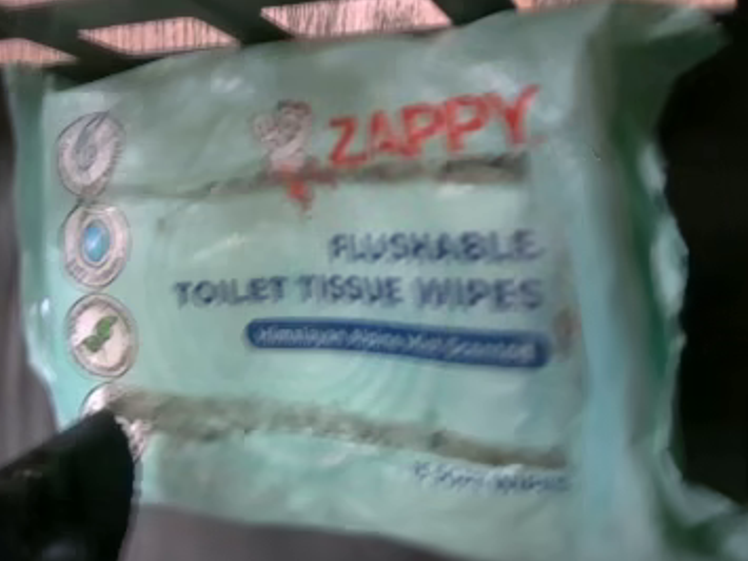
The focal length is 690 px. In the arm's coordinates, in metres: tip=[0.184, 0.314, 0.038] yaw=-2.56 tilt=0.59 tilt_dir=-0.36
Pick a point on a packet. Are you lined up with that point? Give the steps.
Packet: pixel (355, 252)
Where the gripper would land: (442, 445)
Gap right in the picture ≈ -0.011 m
Gap up in the picture ≈ 0.027 m
Picture right, in the arm's axes = (cos(yaw), sin(yaw)) = (cos(-2.56), sin(-2.56)) = (-0.836, -0.549)
Picture up, in the arm's axes = (-sin(yaw), cos(yaw)) = (0.549, -0.836)
Move = gap right × picture right + gap up × picture up = -0.011 × (-0.836, -0.549) + 0.027 × (0.549, -0.836) = (0.024, -0.017) m
Target = tip + move = (0.184, 0.314) + (0.024, -0.017) = (0.208, 0.297) m
Distance to move = √(0.024² + (-0.017)²) = 0.029 m
Lined up (within 0.02 m)? 0.029 ≥ 0.02, so no
